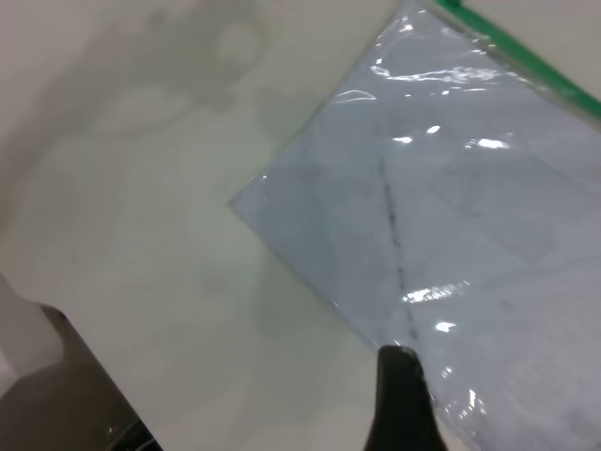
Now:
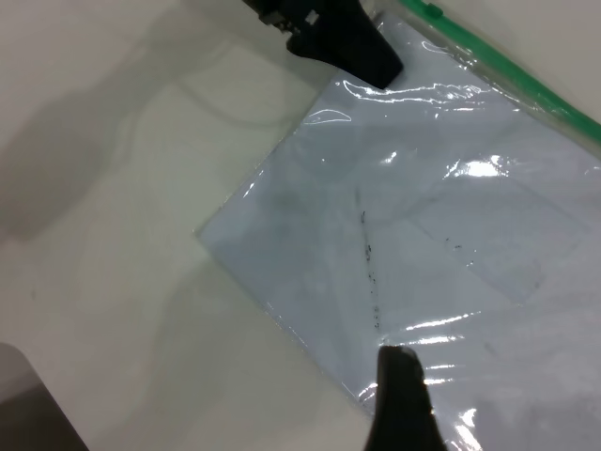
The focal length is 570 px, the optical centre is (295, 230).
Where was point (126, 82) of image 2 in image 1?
[161, 62]
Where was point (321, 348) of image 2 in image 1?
[348, 305]
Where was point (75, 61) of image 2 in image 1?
[111, 42]
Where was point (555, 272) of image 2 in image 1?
[564, 236]
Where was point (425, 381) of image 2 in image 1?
[445, 334]
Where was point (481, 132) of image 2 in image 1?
[497, 111]
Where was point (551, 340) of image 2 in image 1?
[560, 296]
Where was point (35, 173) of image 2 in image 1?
[73, 146]
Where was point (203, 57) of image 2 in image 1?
[235, 40]
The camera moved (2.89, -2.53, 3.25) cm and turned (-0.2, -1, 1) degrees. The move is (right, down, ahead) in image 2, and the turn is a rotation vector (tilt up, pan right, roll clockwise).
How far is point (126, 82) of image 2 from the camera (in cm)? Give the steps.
Match in image 1: (161, 62)
Lens distortion: small
Corrected for the turn = (161, 62) rotated by (0.2, 1, -1) degrees = (168, 63)
Shift in x = 168 - 126 = 42 px
Pixels from centre = 168 - 295 = -127 px
Depth = (focal length * move right - pixels from centre * move ahead) / shift = (570 * 2.89 - (-127) * 3.25) / 42 = (1647.3 - (-412.75)) / 42 = 2060.05 / 42 = 49.0 cm
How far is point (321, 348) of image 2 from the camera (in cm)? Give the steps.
Match in image 1: (348, 305)
Lens distortion: small
Corrected for the turn = (348, 305) rotated by (0.2, 1, -1) degrees = (359, 302)
Shift in y = 302 - 348 = -46 px
Pixels from centre = 302 - 230 = 72 px
Depth = (focal length * move down - pixels from centre * move ahead) / shift = (570 * (-2.53) - 72 * 3.25) / (-46) = (-1442.1 - 234) / (-46) = -1676.1 / (-46) = 36.4 cm
